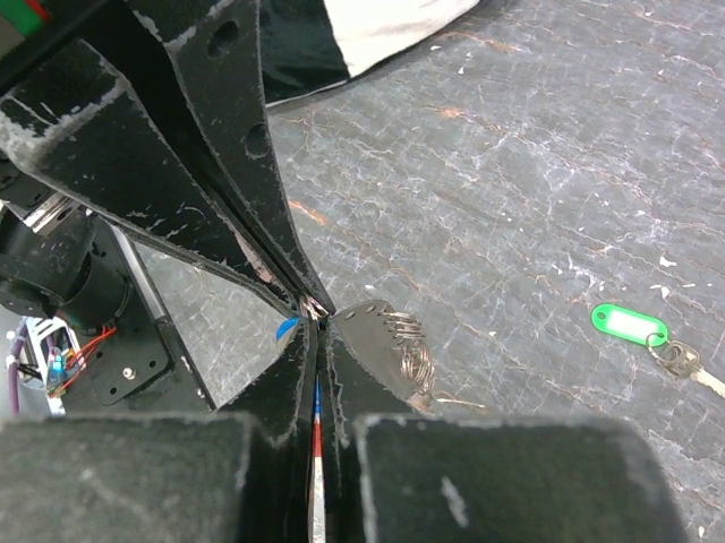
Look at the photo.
Which is farther away in this picture, pixel column 528, row 162 or pixel column 1, row 155?

pixel column 528, row 162

How far away from the viewer does pixel column 173, row 384 sit in cm?

around 40.5 centimeters

I'd like to know which is nearer the camera: pixel column 583, row 307 or pixel column 128, row 41.

pixel column 128, row 41

What distance separates pixel column 206, row 367 from the camera in cm?

around 40.8 centimeters

Camera-to-pixel column 242, row 348 range in cm?

around 41.0 centimeters

